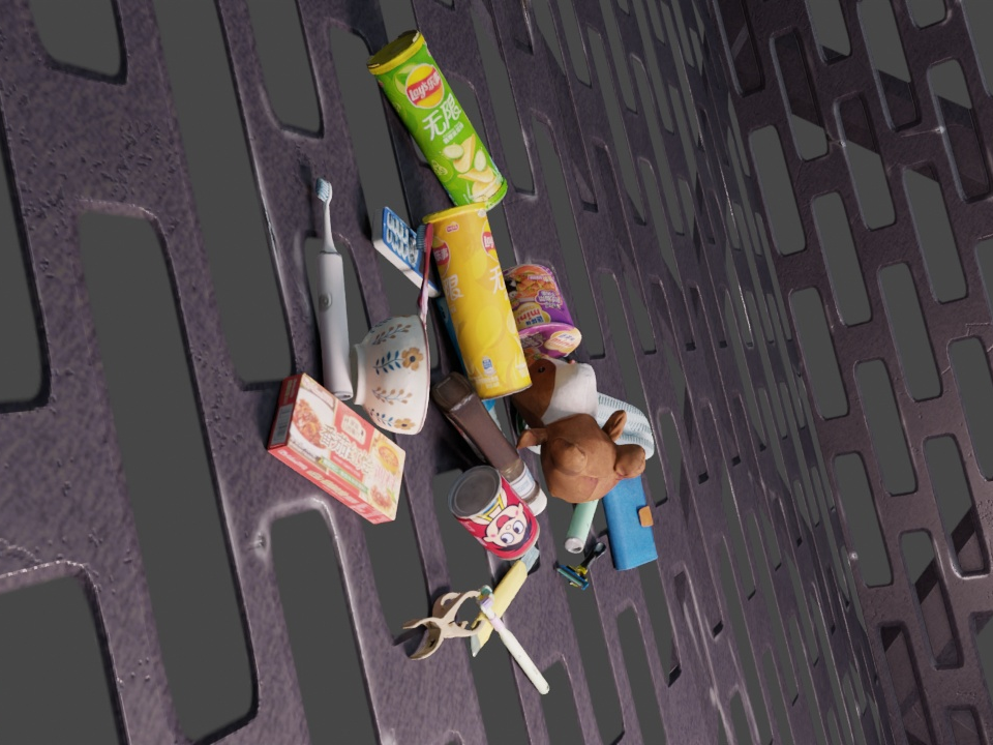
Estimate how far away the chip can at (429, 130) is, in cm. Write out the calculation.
Edge pixels: (389, 42), (493, 208)
True size parallel to the image plane ≈ 23.0 cm
Size in pixels = √((493 − 389)² + (208 − 42)²) = 196 px
Focal length ≈ 950 px
Depth = focal length × true size ÷ size in pixels = 950 × 23.0 ÷ 196 = 111.5 cm
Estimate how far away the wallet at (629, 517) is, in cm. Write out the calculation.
Edge pixels: (622, 481), (637, 567)
True size parallel to the image plane ≈ 12.7 cm
Size in pixels = √((637 − 622)² + (567 − 481)²) = 87 px
Depth = focal length × true size ÷ size in pixels = 950 × 12.7 ÷ 87 = 138.7 cm
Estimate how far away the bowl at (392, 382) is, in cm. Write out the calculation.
Edge pixels: (392, 317), (392, 433)
True size parallel to the image plane ≈ 10.9 cm
Size in pixels = 433 − 317 = 116 px
Depth = focal length × true size ÷ size in pixels = 950 × 10.9 ÷ 116 = 89.3 cm
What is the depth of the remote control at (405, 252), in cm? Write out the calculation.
Edge pixels: (372, 232), (439, 293)
True size parallel to the image plane ≈ 9.8 cm
Size in pixels = √((439 − 372)² + (293 − 232)²) = 91 px
Depth = focal length × true size ÷ size in pixels = 950 × 9.8 ÷ 91 = 102.3 cm
